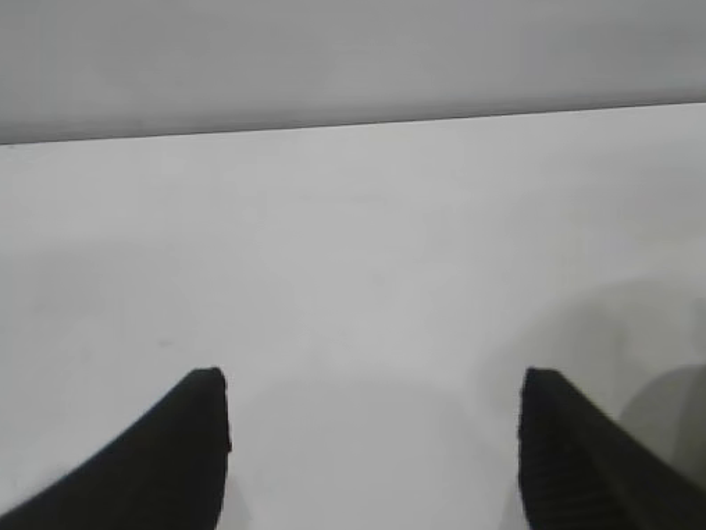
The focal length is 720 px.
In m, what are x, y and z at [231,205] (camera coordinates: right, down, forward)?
(-0.055, -0.027, 0.326)

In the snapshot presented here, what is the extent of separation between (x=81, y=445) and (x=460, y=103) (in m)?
0.30

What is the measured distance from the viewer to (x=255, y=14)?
329mm

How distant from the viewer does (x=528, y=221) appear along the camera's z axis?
0.40m

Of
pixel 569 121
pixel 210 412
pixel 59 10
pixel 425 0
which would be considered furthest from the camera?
pixel 569 121

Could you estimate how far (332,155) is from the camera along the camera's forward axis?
0.37 metres

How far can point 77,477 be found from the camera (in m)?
0.09

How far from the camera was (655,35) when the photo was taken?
44.8 cm

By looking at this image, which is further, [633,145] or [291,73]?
[633,145]

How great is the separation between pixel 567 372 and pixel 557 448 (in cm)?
25.7

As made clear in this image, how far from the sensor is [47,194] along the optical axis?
0.962 feet

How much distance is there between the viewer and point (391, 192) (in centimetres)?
37.3

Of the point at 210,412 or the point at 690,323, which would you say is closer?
the point at 210,412

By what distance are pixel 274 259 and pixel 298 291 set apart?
0.02 m

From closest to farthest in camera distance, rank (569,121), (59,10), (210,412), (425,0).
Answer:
(210,412)
(59,10)
(425,0)
(569,121)

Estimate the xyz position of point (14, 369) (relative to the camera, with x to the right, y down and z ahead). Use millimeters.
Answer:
(-116, 36, 252)

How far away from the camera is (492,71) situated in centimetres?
42.6

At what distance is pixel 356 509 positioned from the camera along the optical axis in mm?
273

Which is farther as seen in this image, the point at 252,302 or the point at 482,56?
the point at 482,56

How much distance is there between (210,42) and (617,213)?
0.833 feet

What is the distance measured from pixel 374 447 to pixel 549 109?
292 mm

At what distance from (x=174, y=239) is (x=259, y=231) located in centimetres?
3.9

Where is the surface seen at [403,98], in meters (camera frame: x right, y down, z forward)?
(0.030, -0.098, 0.417)
